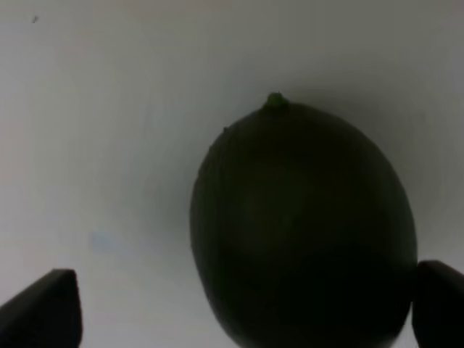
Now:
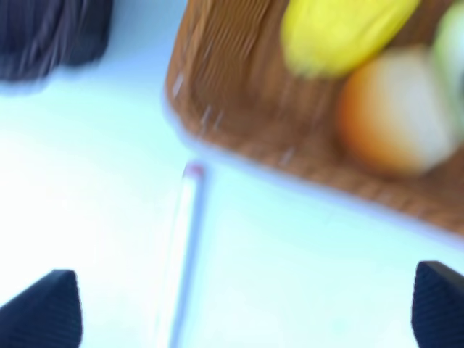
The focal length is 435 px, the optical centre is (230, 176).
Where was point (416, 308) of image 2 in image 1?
on the gripper
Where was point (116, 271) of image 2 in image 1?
out of view
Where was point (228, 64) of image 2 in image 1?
out of view
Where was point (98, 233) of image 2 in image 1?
out of view
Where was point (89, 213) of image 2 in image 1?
out of view
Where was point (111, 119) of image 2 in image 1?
out of view
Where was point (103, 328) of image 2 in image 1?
out of view
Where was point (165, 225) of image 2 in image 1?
out of view
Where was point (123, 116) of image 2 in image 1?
out of view
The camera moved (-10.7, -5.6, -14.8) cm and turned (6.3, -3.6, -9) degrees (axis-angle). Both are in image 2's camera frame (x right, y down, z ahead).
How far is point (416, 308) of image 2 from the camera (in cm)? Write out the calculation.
Match in image 1: it moves with the camera, so can't triangulate
Depth ≈ 11.7 cm
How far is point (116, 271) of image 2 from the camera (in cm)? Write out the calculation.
Match in image 1: out of view, so can't triangulate
Depth ≈ 33.4 cm
